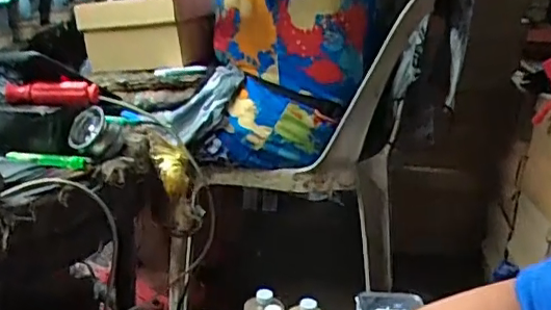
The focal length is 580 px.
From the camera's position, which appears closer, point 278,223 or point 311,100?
point 311,100

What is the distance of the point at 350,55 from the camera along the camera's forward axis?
38.38 inches

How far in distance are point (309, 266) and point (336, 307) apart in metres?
0.137

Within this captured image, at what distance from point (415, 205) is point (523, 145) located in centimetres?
32.3

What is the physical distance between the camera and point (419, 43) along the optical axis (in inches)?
39.89

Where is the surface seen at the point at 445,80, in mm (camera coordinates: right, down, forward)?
(342, -149, 1166)

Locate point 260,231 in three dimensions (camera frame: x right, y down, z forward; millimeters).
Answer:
(-40, 201, 1521)

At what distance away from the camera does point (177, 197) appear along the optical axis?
0.615 metres

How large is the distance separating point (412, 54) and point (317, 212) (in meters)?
0.693

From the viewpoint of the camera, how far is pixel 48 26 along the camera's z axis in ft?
4.512

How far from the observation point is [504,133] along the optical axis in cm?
134.7

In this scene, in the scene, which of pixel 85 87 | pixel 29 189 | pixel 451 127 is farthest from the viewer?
pixel 451 127

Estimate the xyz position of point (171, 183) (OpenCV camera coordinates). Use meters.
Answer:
(-0.108, 0.030, 0.601)

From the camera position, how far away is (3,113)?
569 mm

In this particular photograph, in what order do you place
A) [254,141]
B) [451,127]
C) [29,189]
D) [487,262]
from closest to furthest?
[29,189]
[254,141]
[451,127]
[487,262]

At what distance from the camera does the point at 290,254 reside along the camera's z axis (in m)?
1.564

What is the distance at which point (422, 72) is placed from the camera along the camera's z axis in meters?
1.059

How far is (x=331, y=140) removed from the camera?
0.984 m

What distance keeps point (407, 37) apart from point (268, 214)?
0.773 metres

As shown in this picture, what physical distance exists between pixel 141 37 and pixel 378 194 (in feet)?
1.745

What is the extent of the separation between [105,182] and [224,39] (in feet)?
1.940

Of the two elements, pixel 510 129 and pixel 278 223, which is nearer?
pixel 510 129

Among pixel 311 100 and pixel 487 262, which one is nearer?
pixel 311 100
